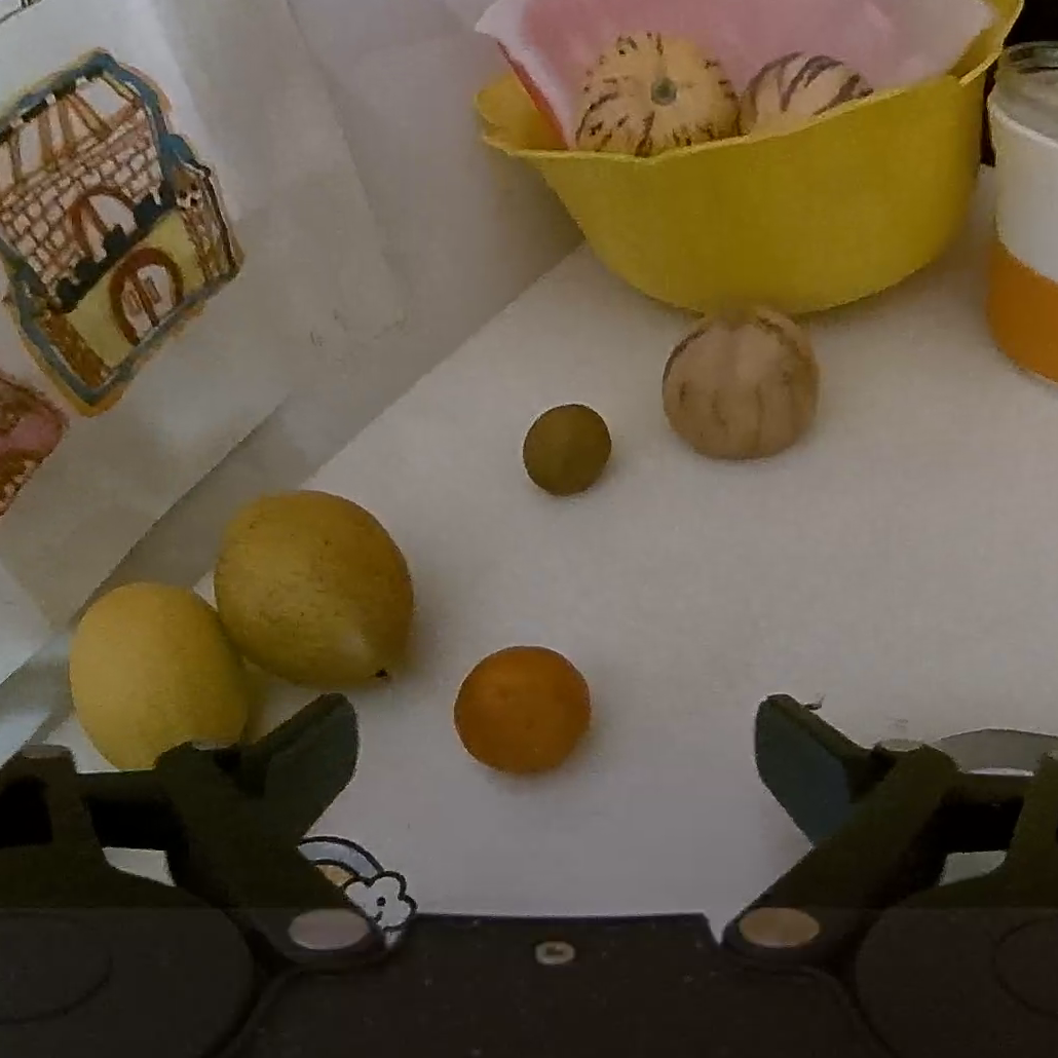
Q1. In a photo editor, should I drag the yellow-green fruit located at (155, 675) left or right to bring it horizontally closer to the small fruit located at (526, 703)?
A1. Right

Q2. Splitting the photo down the middle, which half would be wrong to throw away if the part of the yellow bowl located at (817, 216) is needed, left or right?
A2. Right

Q3. If a pointer moved straight across the picture from left to right, would it pass the small fruit located at (526, 703) before the yellow-green fruit located at (155, 675)?
A3. No

Q4. Relative to the yellow bowl located at (817, 216), is steering to the left a move toward or away from it?
A4. Away from

